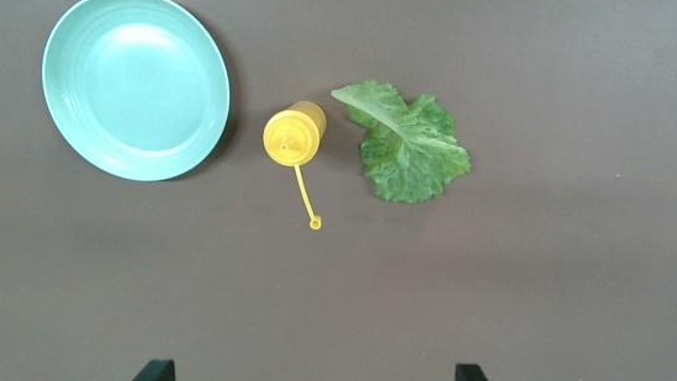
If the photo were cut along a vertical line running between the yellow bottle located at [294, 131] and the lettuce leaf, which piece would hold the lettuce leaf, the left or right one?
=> right
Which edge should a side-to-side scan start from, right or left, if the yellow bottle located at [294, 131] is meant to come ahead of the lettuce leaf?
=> left
